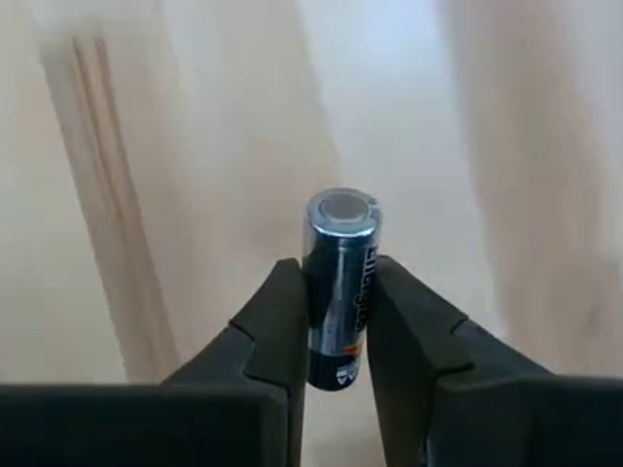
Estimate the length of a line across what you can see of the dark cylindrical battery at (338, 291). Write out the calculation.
Physical size ≈ 4.2 cm
Edges: (332, 390), (345, 187)
Size in pixels = √((345 − 332)² + (390 − 187)²) = 203 px
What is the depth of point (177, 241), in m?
0.168
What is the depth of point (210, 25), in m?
0.158
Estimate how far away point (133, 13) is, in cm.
15.8
